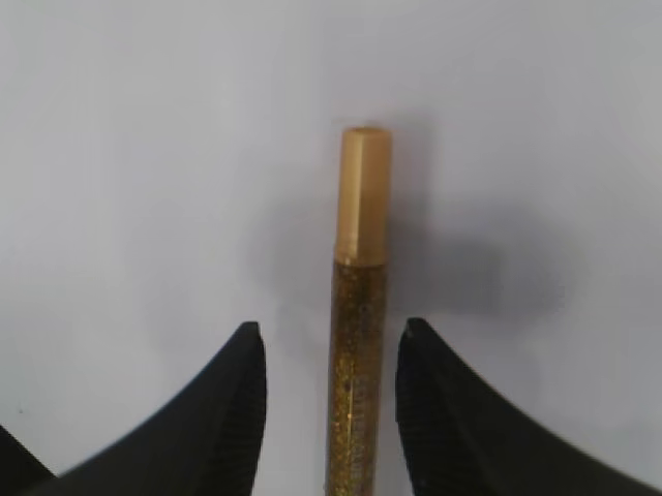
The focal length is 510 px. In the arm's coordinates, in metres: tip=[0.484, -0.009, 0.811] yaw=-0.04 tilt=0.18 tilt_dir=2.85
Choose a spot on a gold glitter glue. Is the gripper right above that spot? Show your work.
Gold glitter glue: pixel (357, 373)
Spot straight below the gripper: (333, 316)
Offset right in the picture ~ 0.006 m
Offset up in the picture ~ -0.016 m
Picture right, in the arm's axes = (cos(yaw), sin(yaw)) = (cos(-0.04), sin(-0.04)) = (0.999, -0.040)
Picture up, in the arm's axes = (-sin(yaw), cos(yaw)) = (0.040, 0.999)
Move = offset right * picture right + offset up * picture up = 0.006 * (0.999, -0.040) + (-0.016) * (0.040, 0.999) = (0.005, -0.016) m
Goal = tip + move = (0.484, -0.009) + (0.005, -0.016) = (0.489, -0.025) m
Length of the move = sqrt(0.005**2 + (-0.016)**2) = 0.017 m
Lined up (within 0.02 m)? 0.017 < 0.02, so yes
